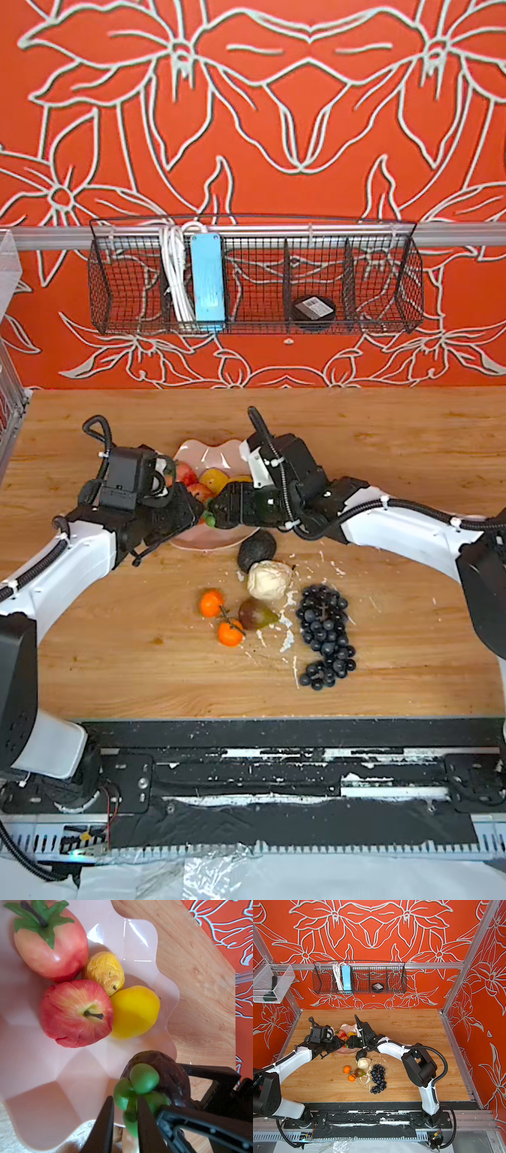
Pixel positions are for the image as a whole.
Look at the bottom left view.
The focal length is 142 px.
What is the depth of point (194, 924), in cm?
43.0
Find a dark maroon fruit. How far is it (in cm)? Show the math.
Position in the image: (170, 1073)
Edge pixels: (160, 1092), (176, 1062)
Span in the image = √((176 − 160)² + (1092 − 1062)²) = 34 px
Real span ≈ 2.8 cm
Distance = focal length × real span ÷ span in the image = 142 × 2.8 ÷ 34 = 11.7 cm
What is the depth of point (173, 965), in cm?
34.4
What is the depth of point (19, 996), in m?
0.13
